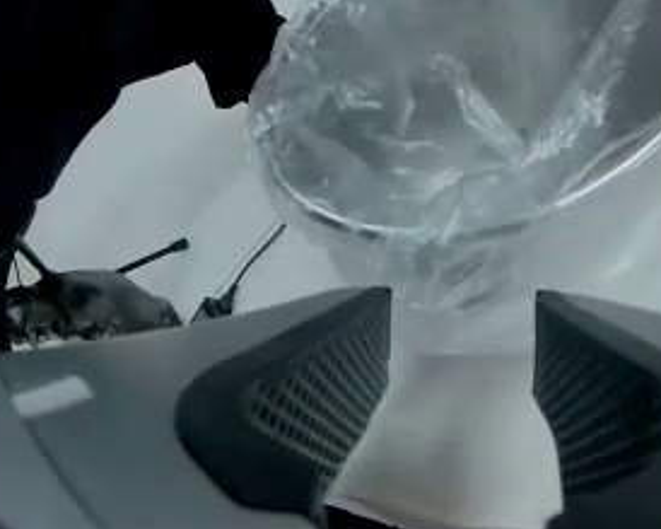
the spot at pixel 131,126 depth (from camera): 120 cm.
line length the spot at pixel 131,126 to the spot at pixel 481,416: 131 cm.
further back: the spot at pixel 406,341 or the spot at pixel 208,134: The spot at pixel 208,134.
